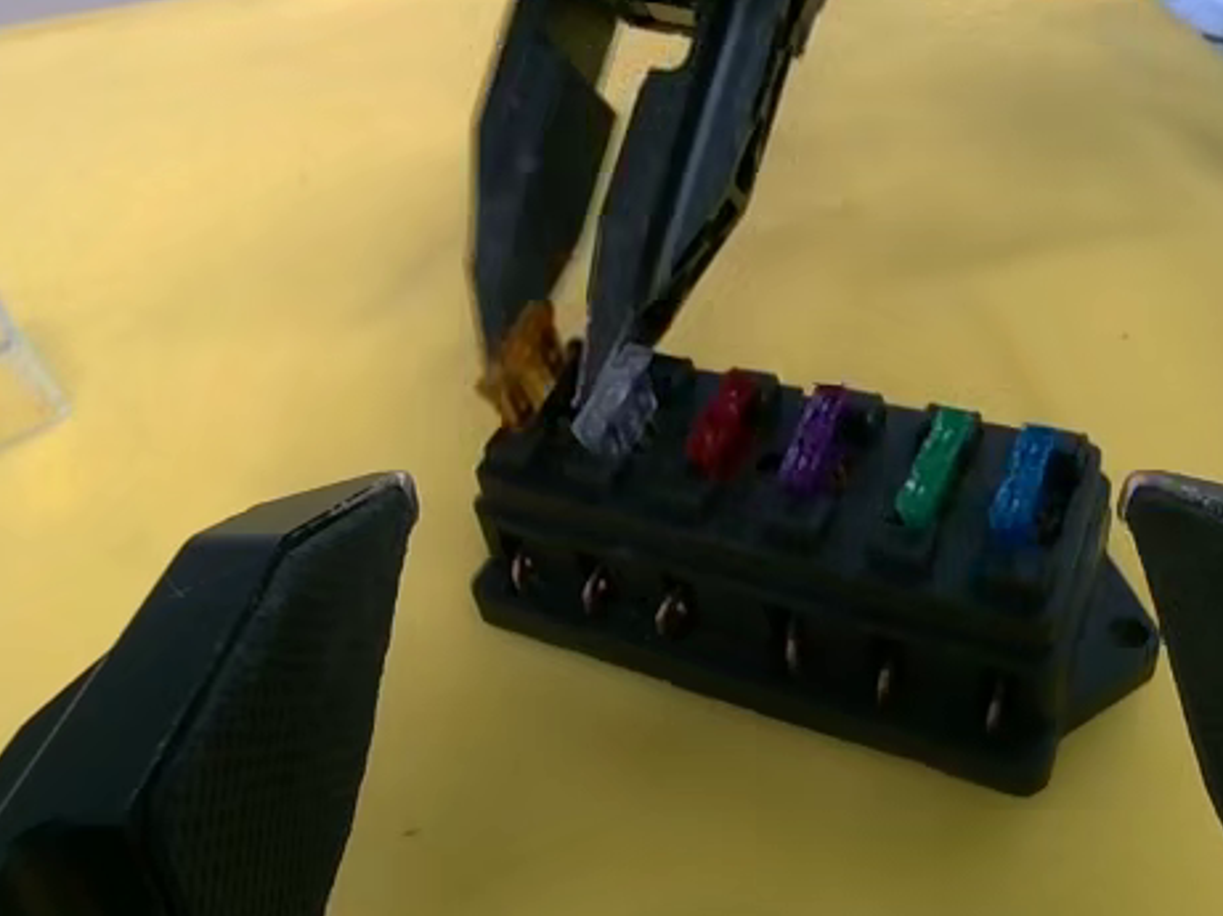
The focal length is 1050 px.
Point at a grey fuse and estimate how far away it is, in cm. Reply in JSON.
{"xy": [611, 402], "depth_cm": 15.9}
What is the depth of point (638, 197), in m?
0.160
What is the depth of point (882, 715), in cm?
14.8
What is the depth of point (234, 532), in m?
0.080
